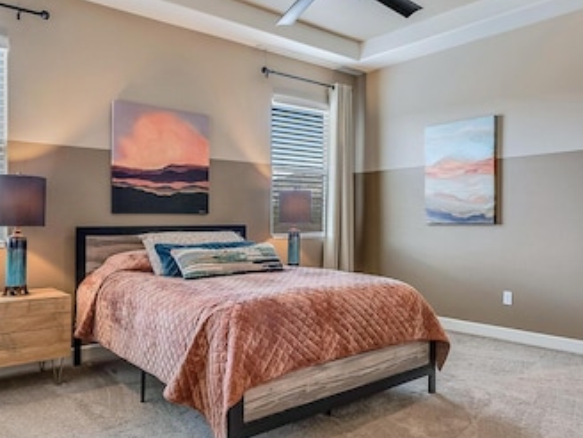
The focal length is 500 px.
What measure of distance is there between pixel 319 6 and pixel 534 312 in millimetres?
3302

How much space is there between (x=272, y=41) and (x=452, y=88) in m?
1.83

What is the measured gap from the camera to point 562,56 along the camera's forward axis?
14.2 feet

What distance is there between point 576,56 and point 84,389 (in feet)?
15.0

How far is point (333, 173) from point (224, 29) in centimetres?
186

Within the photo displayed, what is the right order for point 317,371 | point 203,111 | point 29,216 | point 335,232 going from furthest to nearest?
point 335,232 → point 203,111 → point 29,216 → point 317,371

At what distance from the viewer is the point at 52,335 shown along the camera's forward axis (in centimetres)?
321

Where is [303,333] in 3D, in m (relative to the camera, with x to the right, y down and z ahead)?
(0.06, 0.57, 2.44)

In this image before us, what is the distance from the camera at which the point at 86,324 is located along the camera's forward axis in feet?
11.6

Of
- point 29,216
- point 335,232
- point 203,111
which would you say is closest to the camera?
point 29,216

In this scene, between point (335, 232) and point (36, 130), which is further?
point (335, 232)

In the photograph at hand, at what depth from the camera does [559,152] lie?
4326 millimetres

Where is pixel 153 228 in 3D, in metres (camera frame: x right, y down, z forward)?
(-1.18, 0.09, 4.26)

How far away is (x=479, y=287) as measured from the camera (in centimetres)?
483

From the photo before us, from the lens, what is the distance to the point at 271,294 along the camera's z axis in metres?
2.52

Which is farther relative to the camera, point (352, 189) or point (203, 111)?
point (352, 189)

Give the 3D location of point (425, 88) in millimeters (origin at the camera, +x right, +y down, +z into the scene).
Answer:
(1396, -1348, 5320)

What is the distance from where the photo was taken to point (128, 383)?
3369 millimetres

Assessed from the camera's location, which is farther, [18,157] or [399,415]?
[18,157]

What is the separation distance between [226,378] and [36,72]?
282cm

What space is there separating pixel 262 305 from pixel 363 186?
12.3 ft

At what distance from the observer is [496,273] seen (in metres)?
4.69

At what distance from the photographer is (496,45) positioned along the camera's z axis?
15.5 ft
